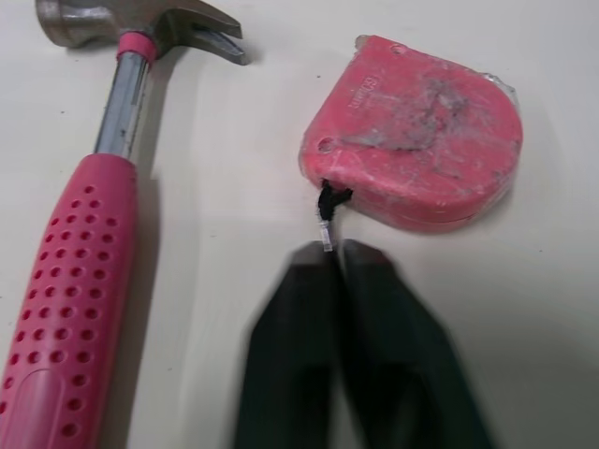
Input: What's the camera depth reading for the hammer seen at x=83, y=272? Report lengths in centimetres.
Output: 8.6 cm, roughly.
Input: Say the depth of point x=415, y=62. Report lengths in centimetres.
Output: 11.4 cm, roughly.
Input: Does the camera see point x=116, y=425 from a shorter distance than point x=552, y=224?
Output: yes
